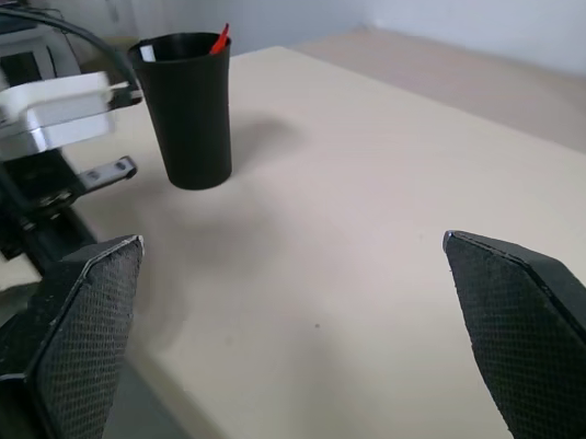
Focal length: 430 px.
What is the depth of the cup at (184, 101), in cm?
35.3
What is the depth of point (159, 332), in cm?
24.9
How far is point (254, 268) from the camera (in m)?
0.28
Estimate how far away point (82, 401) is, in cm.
6.8
